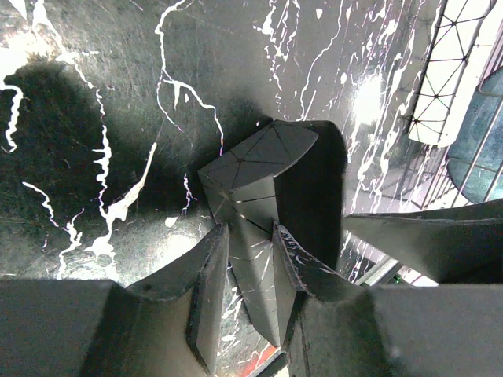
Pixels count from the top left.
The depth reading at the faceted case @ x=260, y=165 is 5 inches.
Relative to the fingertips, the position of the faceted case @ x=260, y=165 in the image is higher.
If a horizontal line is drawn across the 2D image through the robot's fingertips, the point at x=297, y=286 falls below it.
